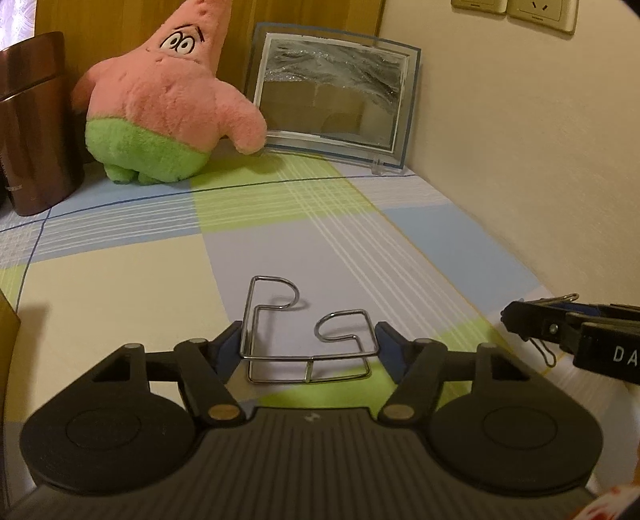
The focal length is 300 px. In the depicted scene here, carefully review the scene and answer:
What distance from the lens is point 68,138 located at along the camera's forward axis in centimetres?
23.2

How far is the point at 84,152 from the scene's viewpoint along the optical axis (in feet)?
0.90

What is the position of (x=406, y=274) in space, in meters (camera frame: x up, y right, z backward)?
(-0.016, 0.075, -0.230)

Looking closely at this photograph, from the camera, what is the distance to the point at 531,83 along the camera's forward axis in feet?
0.68

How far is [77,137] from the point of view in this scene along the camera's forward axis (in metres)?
0.26

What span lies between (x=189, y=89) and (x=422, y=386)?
0.29m

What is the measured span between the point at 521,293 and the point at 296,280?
0.21 metres

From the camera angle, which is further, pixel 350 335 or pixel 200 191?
pixel 200 191

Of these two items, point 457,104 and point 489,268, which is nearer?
point 489,268

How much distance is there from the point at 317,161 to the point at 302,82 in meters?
0.11

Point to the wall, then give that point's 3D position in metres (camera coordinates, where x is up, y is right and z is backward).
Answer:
(520, 140), at (0.120, 0.221, -0.243)

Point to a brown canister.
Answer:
(34, 120)

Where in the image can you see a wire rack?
[309,359]

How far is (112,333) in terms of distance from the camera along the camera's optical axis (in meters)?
0.15

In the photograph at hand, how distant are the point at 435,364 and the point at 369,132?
1.095ft

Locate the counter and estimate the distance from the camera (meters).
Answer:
[120,280], 0.183 meters

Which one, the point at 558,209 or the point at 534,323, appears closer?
the point at 534,323

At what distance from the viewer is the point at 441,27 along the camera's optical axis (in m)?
0.28

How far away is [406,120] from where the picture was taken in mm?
343

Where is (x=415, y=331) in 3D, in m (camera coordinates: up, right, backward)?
(-0.052, 0.069, -0.187)

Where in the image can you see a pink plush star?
(168, 100)

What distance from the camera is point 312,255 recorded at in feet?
0.76
